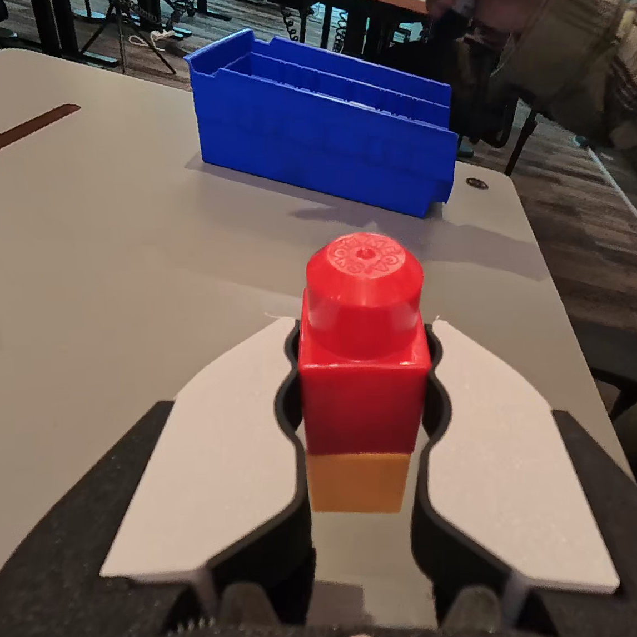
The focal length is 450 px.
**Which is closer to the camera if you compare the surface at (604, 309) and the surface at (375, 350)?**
The surface at (375, 350)

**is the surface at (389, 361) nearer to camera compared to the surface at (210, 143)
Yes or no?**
Yes

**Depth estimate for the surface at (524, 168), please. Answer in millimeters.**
3090 millimeters

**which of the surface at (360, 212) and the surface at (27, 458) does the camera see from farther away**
The surface at (360, 212)

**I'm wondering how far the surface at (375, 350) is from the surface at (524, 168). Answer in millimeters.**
3480 millimeters

